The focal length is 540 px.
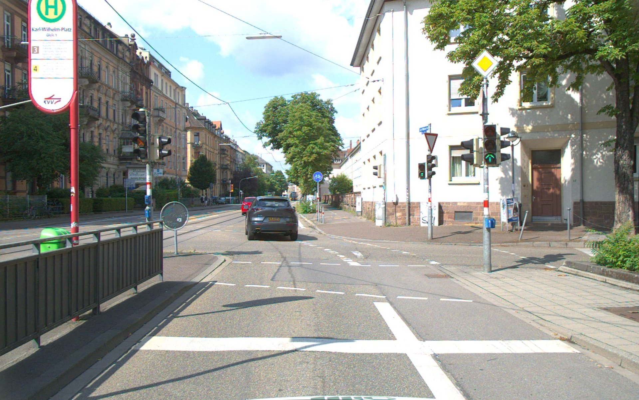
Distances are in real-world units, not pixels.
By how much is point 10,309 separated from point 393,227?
2056 centimetres

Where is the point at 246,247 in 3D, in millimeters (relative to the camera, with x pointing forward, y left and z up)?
(16404, 2389, -1463)

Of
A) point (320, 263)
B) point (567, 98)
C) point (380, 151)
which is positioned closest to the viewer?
point (320, 263)

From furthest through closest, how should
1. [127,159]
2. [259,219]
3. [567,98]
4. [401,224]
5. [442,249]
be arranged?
[127,159], [401,224], [567,98], [259,219], [442,249]

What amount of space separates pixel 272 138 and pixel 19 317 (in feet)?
187

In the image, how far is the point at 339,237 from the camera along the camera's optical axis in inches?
844

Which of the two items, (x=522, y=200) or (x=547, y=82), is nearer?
(x=547, y=82)

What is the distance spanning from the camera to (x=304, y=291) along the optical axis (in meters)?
8.96

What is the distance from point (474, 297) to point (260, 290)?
3496 millimetres

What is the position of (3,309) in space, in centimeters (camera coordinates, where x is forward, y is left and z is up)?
(444, 265, -89)

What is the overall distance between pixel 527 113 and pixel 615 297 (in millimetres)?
16009

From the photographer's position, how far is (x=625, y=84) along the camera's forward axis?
17784 mm

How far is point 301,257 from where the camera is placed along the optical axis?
547 inches

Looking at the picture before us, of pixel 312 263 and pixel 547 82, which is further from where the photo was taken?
pixel 547 82

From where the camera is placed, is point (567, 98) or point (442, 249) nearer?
point (442, 249)

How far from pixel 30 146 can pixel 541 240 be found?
32055mm

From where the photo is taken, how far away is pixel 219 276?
34.4ft

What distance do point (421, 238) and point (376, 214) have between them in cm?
584

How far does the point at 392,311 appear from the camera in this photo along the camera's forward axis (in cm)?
758

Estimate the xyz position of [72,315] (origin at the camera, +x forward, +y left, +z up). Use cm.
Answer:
(564, 265, -118)

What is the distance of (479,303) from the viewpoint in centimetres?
817

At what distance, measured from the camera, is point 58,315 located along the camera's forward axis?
533cm

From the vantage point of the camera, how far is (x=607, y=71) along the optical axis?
18157mm
